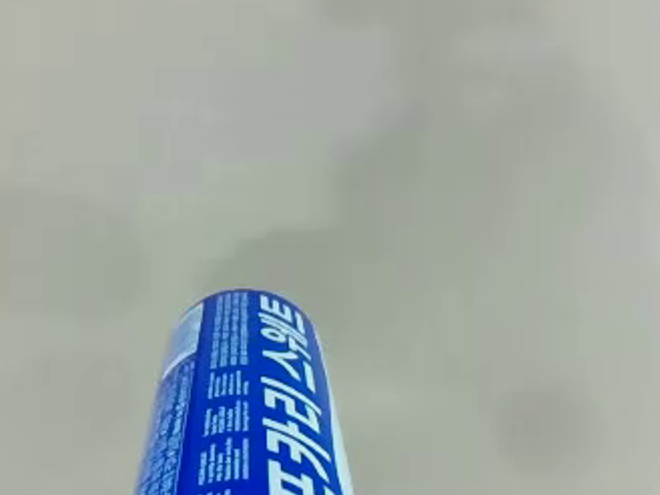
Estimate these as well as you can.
Guess how far point [560, 165] is from the lens.
[A] 0.153 m
[B] 0.080 m
[C] 0.042 m
[D] 0.291 m
[D] 0.291 m
Guess how far point [87, 477] is from the lens.
[A] 0.316 m
[B] 0.554 m
[A] 0.316 m
Guess how far point [19, 165] is from the lens.
[A] 0.416 m
[B] 0.281 m
[C] 0.616 m
[D] 0.913 m
[B] 0.281 m
Guess how far point [502, 309] is from the lens.
[A] 0.617 m
[B] 1.252 m
[C] 0.304 m
[C] 0.304 m
Guess how far point [498, 415] is from the lens.
[A] 0.316 m
[B] 0.204 m
[A] 0.316 m
